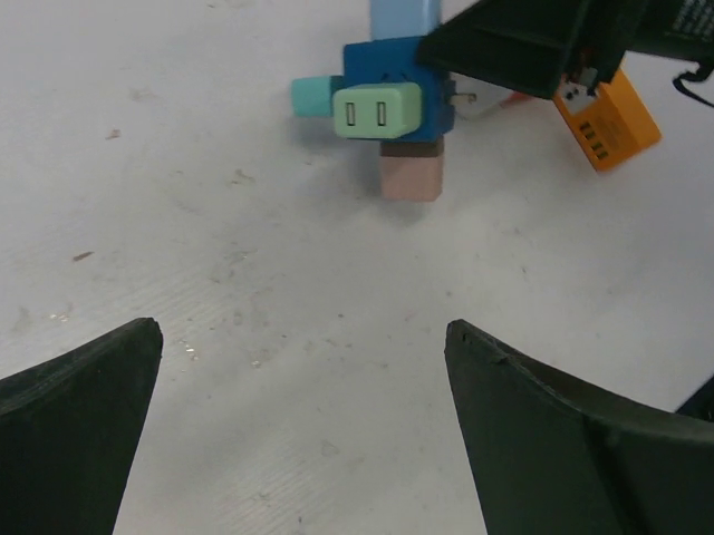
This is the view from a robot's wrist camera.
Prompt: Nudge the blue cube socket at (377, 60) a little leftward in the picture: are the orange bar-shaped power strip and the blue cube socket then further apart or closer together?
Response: Further apart.

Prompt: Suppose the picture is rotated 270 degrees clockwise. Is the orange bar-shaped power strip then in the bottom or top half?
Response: Top.

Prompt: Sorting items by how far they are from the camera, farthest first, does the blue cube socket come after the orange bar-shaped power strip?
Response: Yes.

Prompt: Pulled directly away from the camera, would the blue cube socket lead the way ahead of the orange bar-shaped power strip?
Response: No.

